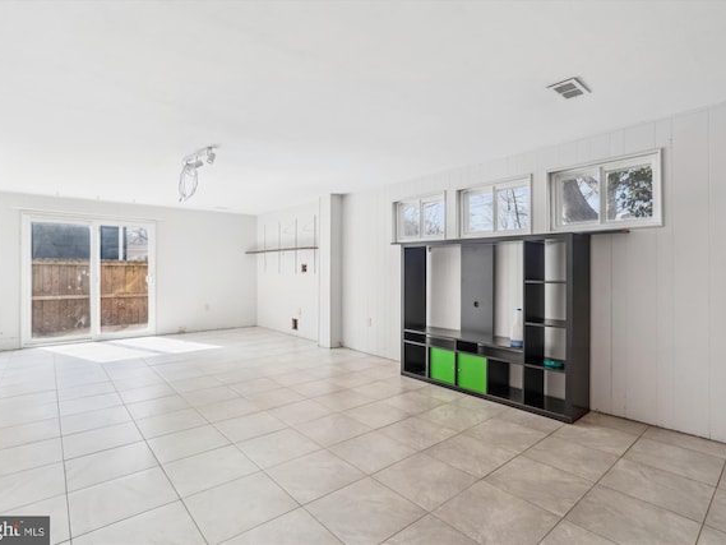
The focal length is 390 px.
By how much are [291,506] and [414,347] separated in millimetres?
2994

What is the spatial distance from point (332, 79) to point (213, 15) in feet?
2.75

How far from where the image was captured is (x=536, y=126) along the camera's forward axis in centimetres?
338

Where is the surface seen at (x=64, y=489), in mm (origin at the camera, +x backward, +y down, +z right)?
(-2357, 1291, -1773)

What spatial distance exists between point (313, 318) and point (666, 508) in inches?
227

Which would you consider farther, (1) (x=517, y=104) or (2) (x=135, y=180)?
(2) (x=135, y=180)

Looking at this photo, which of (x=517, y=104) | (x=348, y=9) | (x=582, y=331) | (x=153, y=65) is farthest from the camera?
(x=582, y=331)

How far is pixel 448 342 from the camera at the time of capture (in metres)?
4.53

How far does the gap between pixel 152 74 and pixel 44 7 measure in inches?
25.5

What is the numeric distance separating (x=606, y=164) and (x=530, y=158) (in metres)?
0.73

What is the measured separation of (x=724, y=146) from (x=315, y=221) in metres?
5.56

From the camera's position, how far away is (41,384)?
449cm

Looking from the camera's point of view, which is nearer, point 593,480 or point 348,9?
point 348,9

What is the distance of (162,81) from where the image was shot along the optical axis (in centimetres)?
260

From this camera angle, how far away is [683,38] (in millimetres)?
2084

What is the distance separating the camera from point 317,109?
3049 mm

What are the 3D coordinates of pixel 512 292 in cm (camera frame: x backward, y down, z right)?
(-410, 22, 158)

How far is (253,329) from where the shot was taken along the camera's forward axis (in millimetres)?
8483

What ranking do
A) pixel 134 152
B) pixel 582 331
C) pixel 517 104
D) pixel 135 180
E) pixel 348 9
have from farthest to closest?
pixel 135 180
pixel 134 152
pixel 582 331
pixel 517 104
pixel 348 9

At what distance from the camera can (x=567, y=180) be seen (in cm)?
385

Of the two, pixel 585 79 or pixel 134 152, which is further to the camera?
pixel 134 152

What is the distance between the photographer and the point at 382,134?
11.8ft

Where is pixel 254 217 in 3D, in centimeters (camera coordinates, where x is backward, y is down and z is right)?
(-905, -126, -249)
